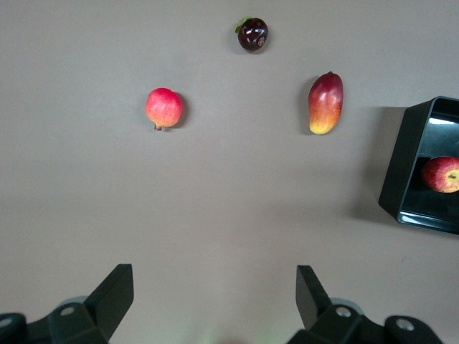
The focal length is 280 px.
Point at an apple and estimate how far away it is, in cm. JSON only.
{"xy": [442, 174], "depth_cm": 53.7}
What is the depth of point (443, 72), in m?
0.568
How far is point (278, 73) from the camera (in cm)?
59.3
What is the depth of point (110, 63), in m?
0.616
